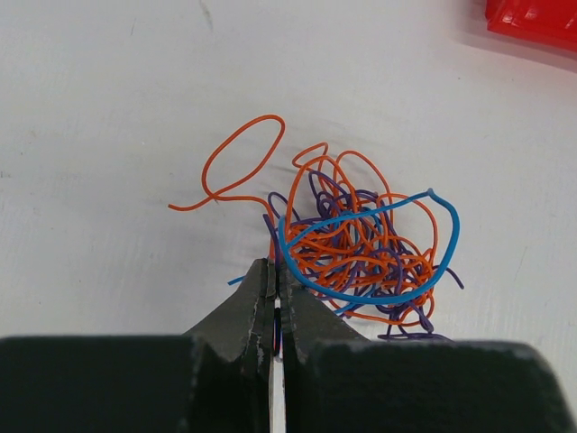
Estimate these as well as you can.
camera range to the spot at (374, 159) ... 24.9 centimetres
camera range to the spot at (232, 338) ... 7.6 centimetres
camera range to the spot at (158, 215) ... 23.0 centimetres
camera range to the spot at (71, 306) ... 22.0 centimetres
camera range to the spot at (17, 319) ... 21.6 centimetres
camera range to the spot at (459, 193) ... 25.4 centimetres
